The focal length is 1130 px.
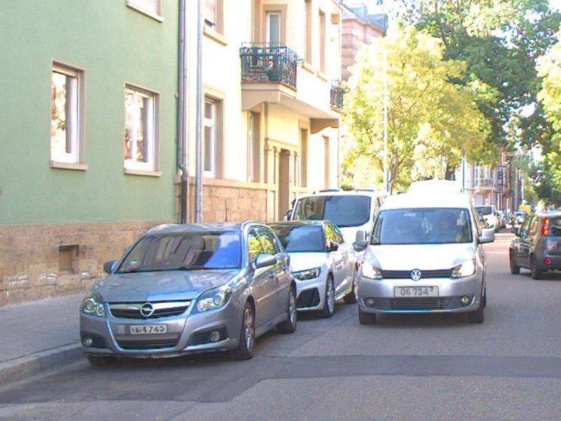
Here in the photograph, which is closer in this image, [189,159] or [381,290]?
[381,290]

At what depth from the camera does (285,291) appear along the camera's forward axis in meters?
14.1

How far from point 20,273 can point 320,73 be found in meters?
18.0

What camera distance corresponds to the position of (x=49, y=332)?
46.3ft

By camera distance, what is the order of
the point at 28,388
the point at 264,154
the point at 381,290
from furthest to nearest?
the point at 264,154
the point at 381,290
the point at 28,388

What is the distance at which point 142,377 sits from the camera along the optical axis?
437 inches

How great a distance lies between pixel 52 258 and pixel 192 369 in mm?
7202

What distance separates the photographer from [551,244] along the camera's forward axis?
24.7m

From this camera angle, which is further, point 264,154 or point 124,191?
point 264,154

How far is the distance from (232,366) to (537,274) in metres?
15.0

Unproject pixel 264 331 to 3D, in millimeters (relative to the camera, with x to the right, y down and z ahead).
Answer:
(-182, 1315, 13024)

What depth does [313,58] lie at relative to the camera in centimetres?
3314

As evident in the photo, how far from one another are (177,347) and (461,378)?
2993 millimetres

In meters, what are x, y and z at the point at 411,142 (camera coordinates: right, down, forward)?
(6.92, -3.44, 59.11)

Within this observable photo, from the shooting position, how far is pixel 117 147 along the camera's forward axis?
20964mm

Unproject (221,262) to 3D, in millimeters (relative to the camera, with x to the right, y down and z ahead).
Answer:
(-644, 548, 12530)

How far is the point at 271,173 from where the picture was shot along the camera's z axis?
1259 inches

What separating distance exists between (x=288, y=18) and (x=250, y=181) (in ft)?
14.9

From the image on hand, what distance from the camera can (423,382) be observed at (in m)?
10.1

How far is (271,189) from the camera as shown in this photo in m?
32.0

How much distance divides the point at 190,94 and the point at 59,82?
5771 millimetres

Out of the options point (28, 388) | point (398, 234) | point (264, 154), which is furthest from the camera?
point (264, 154)

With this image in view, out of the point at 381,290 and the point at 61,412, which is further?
the point at 381,290
